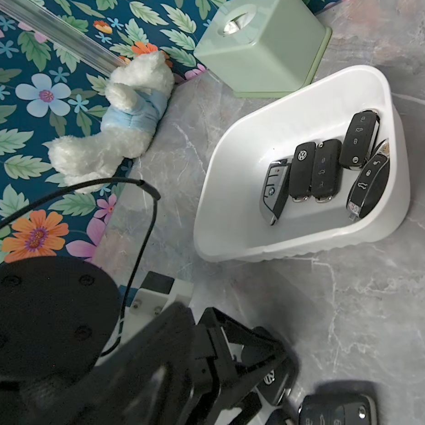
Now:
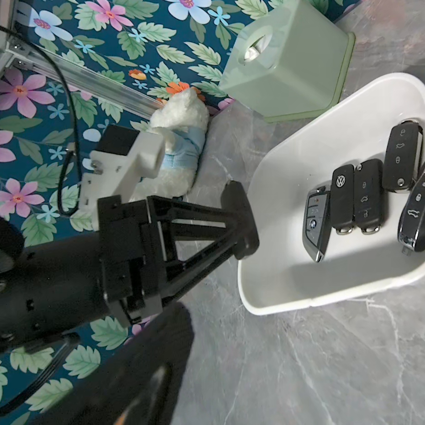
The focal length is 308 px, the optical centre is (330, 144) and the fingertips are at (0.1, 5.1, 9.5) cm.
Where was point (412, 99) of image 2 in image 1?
[375, 91]
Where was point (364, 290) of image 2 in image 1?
[310, 246]
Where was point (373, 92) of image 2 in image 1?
[341, 80]
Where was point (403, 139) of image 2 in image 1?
[362, 124]
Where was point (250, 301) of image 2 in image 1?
[203, 249]
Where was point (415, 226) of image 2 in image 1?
[362, 196]
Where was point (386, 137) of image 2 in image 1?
[348, 122]
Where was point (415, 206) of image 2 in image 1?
[364, 179]
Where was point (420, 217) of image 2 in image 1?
[367, 189]
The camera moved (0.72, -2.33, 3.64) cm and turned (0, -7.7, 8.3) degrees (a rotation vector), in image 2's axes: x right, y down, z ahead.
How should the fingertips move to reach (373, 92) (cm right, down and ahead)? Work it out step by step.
In image 1: (341, 80)
Lens distortion: small, but non-square pixels can throw off triangulation
Estimated depth ~ 28.1 cm
Right of the camera ~ 3.9 cm
Down from the camera ~ -4.4 cm
Offset = (right, down, depth) - fingertips = (3.9, -4.4, 28.1) - (0.1, 5.1, 9.5) = (3.8, -9.5, 18.6) cm
Between the fingers? no
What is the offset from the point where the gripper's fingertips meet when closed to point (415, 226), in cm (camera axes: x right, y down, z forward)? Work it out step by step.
In image 1: (362, 196)
Lens distortion: small
Without the rotation = (362, 196) rotated by (0, 7.7, -8.3) degrees = (412, 189)
Shift in y = 189 - 226 = -37 px
Pixels from centre = 189 - 144 = 45 px
Depth = (focal length * move down - pixels from centre * move ahead) / shift = (308 * (-2.33) - 45 * 3.64) / (-37) = (-717.64 - 163.8) / (-37) = -881.44 / (-37) = 23.8 cm
Right of the camera ~ 6.5 cm
Down from the camera ~ 5.9 cm
Offset = (right, down, depth) - fingertips = (6.5, 5.9, 23.8) - (0.1, 5.1, 9.5) = (6.4, 0.8, 14.3) cm
Between the fingers? no
